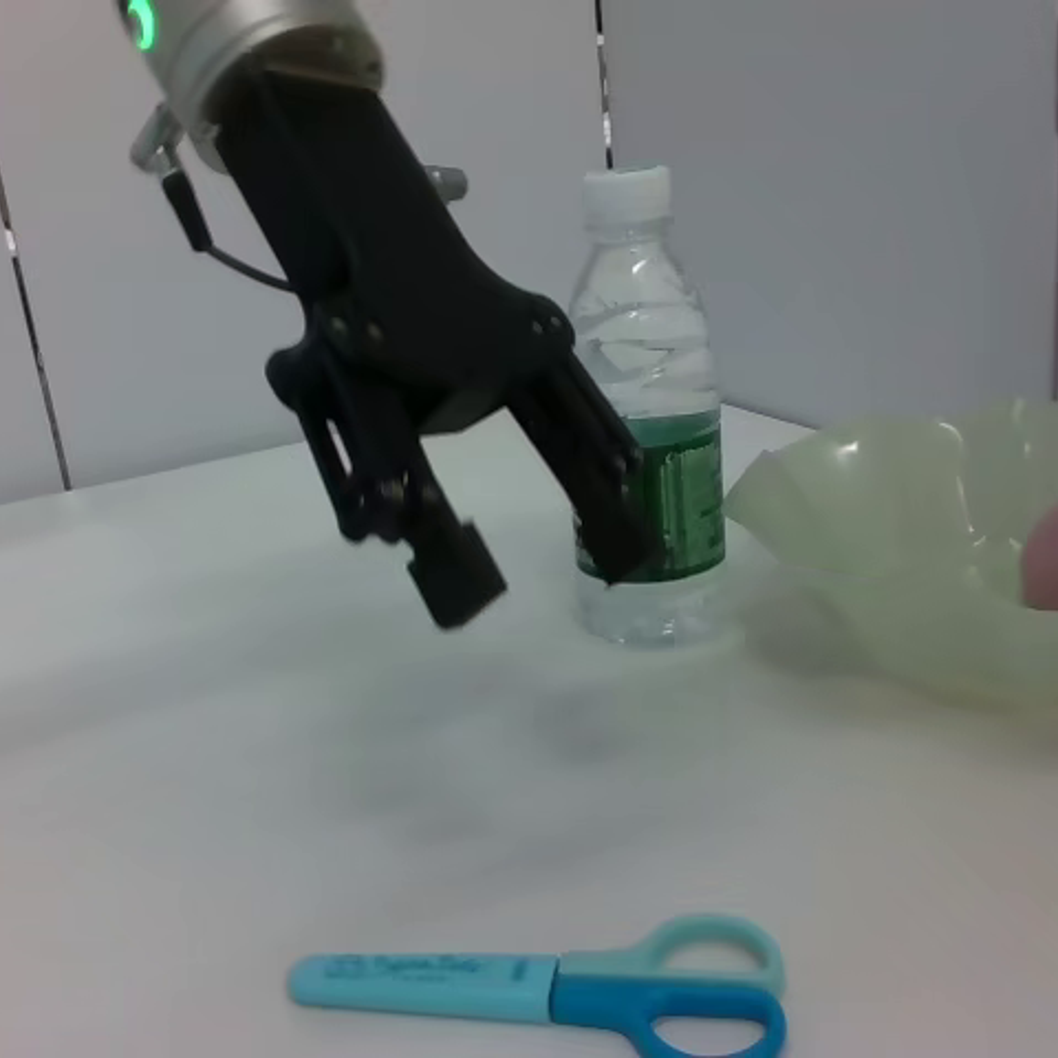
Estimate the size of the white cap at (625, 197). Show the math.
Actual span ≈ 3.1 cm
Edge pixels: (584, 202), (672, 193)
Apparent span = √((672 - 584)² + (202 - 193)²) = 88 px
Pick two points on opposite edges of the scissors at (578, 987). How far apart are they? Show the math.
Actual span ≈ 12.2 cm
Edge pixels: (289, 987), (783, 987)
Apparent span = 783 - 289 = 494 px
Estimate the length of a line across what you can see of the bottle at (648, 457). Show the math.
Actual span ≈ 17.7 cm
Edge pixels: (641, 171), (654, 644)
Apparent span = √((654 - 641)² + (644 - 171)²) = 473 px
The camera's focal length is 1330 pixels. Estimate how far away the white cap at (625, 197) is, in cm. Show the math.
Depth = focal length · actual span / apparent span = 1330 · 3.1 / 88 = 46.9 cm
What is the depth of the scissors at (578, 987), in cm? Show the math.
Depth = focal length · actual span / apparent span = 1330 · 12.2 / 494 = 32.8 cm
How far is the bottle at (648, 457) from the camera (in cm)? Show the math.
Depth = focal length · actual span / apparent span = 1330 · 17.7 / 473 = 49.8 cm
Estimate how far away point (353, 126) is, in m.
0.353
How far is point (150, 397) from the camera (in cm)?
85.5
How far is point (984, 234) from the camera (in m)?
0.631
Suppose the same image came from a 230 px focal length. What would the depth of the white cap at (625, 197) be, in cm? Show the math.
Depth = focal length · actual span / apparent span = 230 · 3.1 / 88 = 8.1 cm
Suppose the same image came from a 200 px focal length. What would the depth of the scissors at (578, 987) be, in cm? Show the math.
Depth = focal length · actual span / apparent span = 200 · 12.2 / 494 = 4.9 cm
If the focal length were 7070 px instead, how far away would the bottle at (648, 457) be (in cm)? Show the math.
Depth = focal length · actual span / apparent span = 7070 · 17.7 / 473 = 264.6 cm
